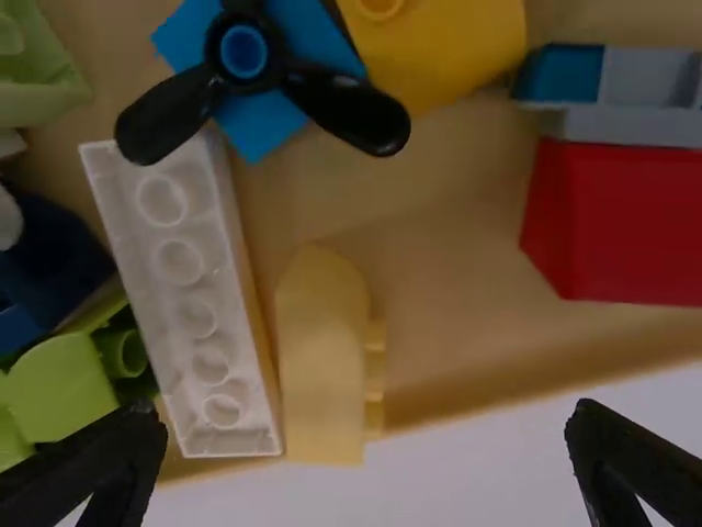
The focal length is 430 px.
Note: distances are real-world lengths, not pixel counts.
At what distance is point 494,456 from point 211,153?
130mm

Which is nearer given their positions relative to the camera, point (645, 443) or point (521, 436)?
point (645, 443)

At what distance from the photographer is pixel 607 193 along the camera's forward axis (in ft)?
0.288

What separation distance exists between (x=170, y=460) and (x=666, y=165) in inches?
6.69

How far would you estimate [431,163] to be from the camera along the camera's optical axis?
0.360 ft

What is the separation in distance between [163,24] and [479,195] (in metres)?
0.081

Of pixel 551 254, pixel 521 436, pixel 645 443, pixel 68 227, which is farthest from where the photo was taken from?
pixel 521 436

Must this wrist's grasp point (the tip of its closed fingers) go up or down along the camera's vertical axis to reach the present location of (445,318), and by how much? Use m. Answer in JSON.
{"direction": "up", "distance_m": 0.020}

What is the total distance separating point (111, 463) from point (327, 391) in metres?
0.045

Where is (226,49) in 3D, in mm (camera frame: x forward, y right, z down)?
(79, -25, -41)

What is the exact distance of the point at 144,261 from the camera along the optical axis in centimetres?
11.0

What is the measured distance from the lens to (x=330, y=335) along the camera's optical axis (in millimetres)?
95

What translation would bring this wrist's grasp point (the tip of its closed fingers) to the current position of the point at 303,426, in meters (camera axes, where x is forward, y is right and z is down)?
(0.011, -0.015, 0.005)

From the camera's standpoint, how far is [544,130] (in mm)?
102

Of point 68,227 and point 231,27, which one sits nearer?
point 231,27

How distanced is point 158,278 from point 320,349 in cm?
4.9

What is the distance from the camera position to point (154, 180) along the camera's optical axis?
0.334 feet

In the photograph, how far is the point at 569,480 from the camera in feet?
0.484

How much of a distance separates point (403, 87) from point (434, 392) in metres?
0.089

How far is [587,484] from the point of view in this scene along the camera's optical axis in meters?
0.087

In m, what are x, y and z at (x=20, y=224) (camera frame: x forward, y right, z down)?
(0.107, -0.086, -0.011)

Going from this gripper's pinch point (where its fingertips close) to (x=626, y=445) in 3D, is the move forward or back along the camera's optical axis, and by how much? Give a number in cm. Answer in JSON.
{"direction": "back", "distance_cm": 2.1}

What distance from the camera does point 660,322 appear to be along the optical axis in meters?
0.120

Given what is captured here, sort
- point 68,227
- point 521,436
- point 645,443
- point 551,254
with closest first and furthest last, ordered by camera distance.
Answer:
point 645,443, point 551,254, point 68,227, point 521,436

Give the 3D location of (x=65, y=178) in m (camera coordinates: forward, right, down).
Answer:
(0.120, -0.083, -0.025)

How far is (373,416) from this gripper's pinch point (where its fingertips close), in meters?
0.015

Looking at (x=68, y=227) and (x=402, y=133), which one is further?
(x=68, y=227)
